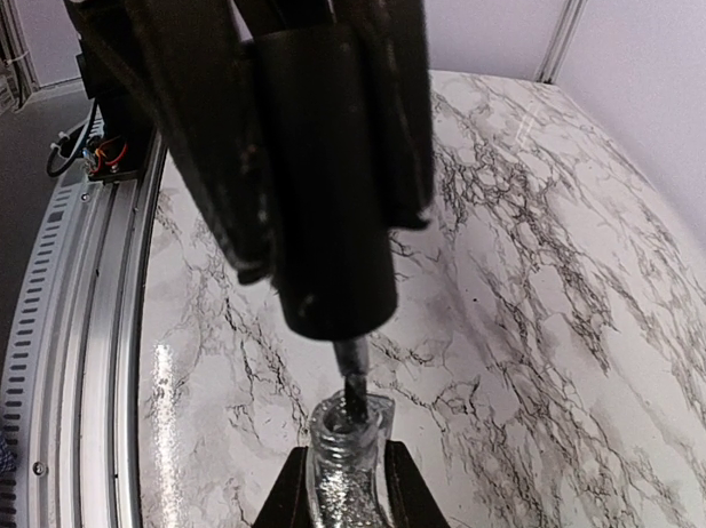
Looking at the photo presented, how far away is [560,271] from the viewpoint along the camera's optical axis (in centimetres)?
36.6

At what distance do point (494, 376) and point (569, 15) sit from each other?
753mm

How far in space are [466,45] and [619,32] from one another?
11.98 inches

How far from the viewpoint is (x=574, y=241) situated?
39.7cm

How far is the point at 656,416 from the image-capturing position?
0.274 meters

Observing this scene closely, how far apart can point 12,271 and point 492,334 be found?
1.485 ft

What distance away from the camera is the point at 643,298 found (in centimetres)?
36.0

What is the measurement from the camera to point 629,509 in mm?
222

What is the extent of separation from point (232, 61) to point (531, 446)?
1.012 ft

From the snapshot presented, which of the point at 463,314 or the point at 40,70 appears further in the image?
the point at 40,70

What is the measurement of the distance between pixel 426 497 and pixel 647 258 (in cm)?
49.0

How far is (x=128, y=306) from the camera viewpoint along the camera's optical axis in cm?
28.6

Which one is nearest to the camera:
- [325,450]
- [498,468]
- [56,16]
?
[325,450]

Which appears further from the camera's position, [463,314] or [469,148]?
[469,148]

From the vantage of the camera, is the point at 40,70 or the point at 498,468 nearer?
the point at 498,468

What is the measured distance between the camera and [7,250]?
0.981 ft

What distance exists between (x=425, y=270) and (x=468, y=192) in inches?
5.15

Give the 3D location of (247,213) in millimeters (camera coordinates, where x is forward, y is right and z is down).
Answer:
(37, -10, -5)

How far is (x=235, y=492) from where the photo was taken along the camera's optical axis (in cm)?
21.6

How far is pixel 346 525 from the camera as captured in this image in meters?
0.062

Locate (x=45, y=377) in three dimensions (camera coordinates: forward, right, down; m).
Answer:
(0.236, -0.241, 0.090)

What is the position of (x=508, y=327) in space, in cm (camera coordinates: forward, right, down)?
(31.8, 13.3, 5.4)

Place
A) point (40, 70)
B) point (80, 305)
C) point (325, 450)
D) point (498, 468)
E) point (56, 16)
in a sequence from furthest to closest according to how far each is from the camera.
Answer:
point (40, 70) > point (56, 16) > point (80, 305) > point (498, 468) > point (325, 450)
